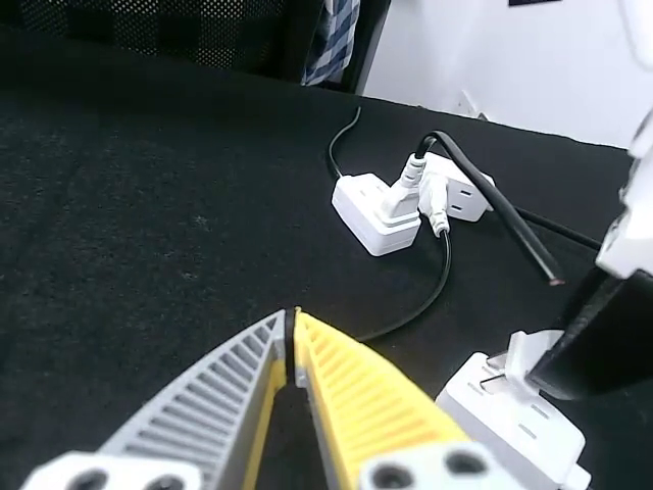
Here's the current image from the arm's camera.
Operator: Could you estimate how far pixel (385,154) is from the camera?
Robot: Approximately 333 millimeters
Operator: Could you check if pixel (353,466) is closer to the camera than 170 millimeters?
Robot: Yes
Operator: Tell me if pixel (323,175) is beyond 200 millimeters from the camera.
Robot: Yes
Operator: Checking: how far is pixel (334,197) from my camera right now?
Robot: Approximately 270 millimeters
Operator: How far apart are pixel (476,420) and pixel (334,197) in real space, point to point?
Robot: Approximately 145 millimeters
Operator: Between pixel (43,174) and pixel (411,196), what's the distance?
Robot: Approximately 187 millimeters
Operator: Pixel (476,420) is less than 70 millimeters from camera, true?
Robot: No
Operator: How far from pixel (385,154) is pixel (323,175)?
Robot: Approximately 62 millimeters
